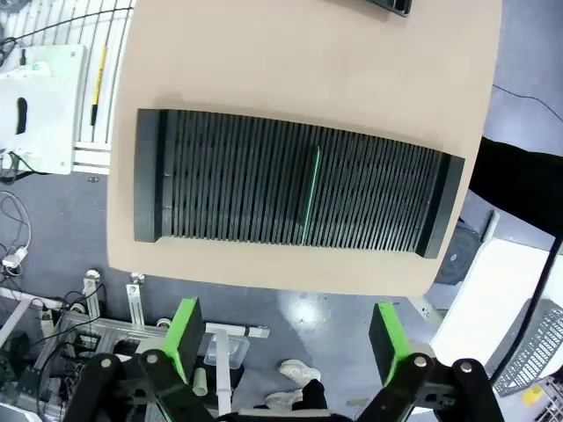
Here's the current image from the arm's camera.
<question>Find the real distance, not the image one, between the rack at pixel <230, 176> and the surface at <498, 109>.</question>
<answer>Around 1.737 m, point to point.</answer>
<question>Can you measure the surface at <48, 50> to the surface at <295, 112>?</question>
<answer>That's roughly 0.481 m.</answer>
<question>Less than 0.2 m between the lens and the rack at pixel <230, 176>?</question>
<answer>no</answer>
<question>what's the real distance the surface at <504, 323> to the surface at <295, 346></question>
<answer>approx 1.265 m</answer>
<question>Tell me: the surface at <295, 346> or the surface at <466, 258>, which is nearer the camera?</question>
<answer>The surface at <466, 258> is closest.</answer>
<question>Distance of the surface at <498, 109> from the lens?</question>
<answer>About 1.415 m.</answer>
